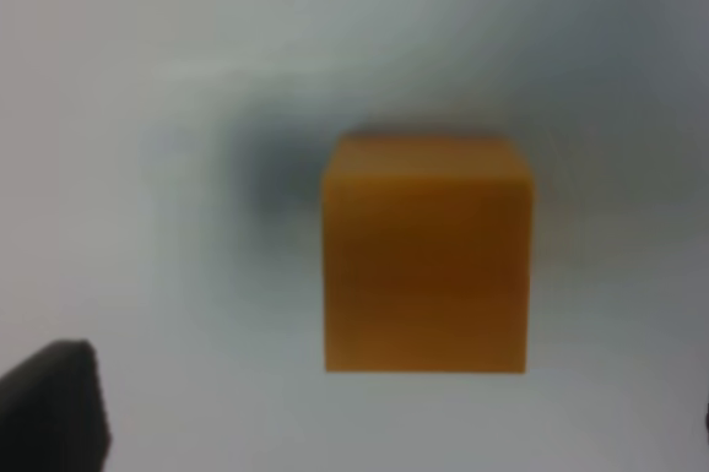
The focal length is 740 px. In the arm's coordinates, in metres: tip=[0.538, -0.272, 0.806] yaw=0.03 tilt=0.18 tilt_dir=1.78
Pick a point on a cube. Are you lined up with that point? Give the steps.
Cube: at (426, 250)
Going straight down, the gripper lands at: (398, 323)
Offset right in the picture ≈ 0.004 m
Offset up in the picture ≈ 0.014 m
Picture right, in the arm's axes = (cos(yaw), sin(yaw)) = (cos(0.03), sin(0.03)) = (1.000, 0.030)
Picture up, in the arm's axes = (-sin(yaw), cos(yaw)) = (-0.030, 1.000)
Move = offset right · picture right + offset up · picture up = 0.004 · (1.000, 0.030) + 0.014 · (-0.030, 1.000) = (0.004, 0.014) m
Goal = tip + move = (0.538, -0.272) + (0.004, 0.014) = (0.542, -0.258) m
Distance to move = √(0.004² + 0.014²) = 0.015 m
Lined up (within 0.02 m)? 0.015 < 0.02, so yes
